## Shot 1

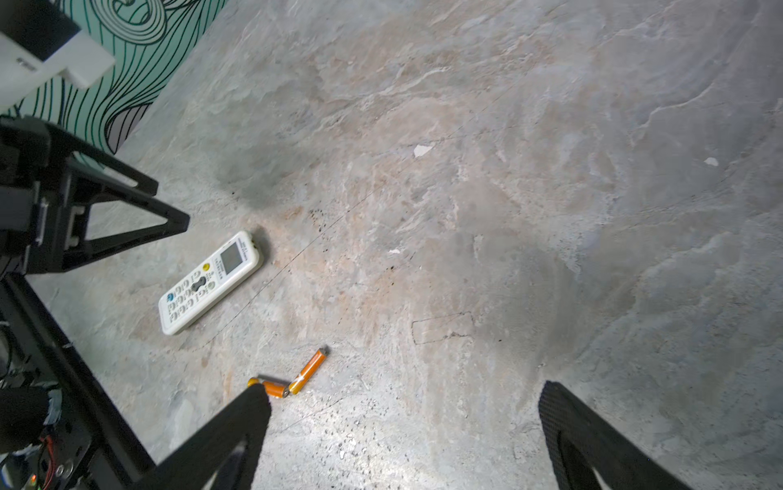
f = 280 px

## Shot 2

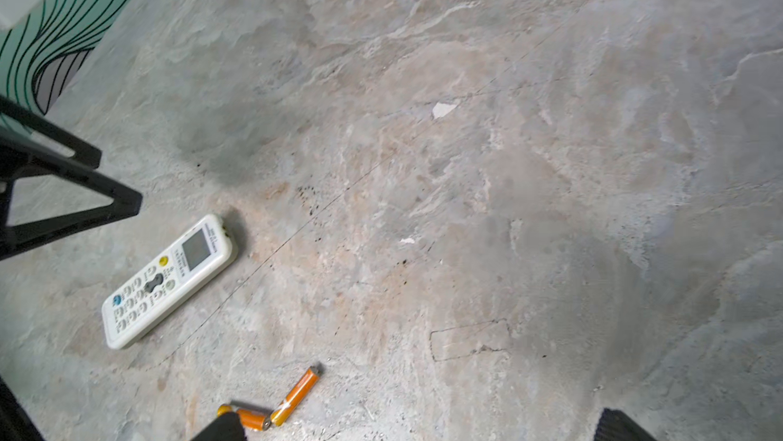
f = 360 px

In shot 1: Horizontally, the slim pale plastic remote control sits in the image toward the left.
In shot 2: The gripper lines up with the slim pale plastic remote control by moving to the left.
